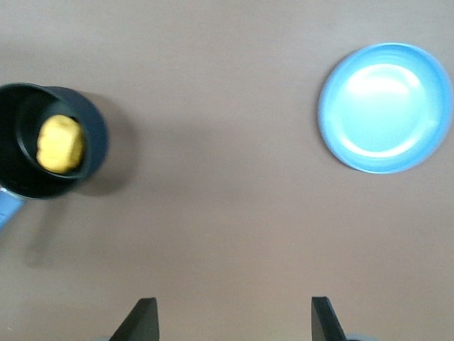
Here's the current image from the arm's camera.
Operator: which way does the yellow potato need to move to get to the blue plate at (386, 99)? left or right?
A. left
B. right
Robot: B.
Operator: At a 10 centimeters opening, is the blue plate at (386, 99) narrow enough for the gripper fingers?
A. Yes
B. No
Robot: B.
